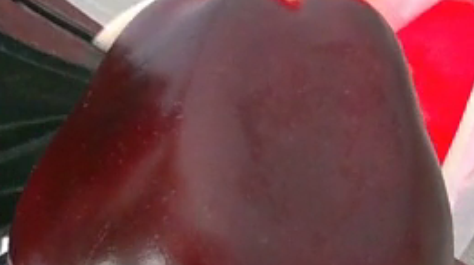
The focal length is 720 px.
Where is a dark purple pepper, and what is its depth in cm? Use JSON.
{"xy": [213, 137], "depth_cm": 10.1}
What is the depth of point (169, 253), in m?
0.095
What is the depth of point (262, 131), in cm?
10.2
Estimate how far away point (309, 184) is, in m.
0.102
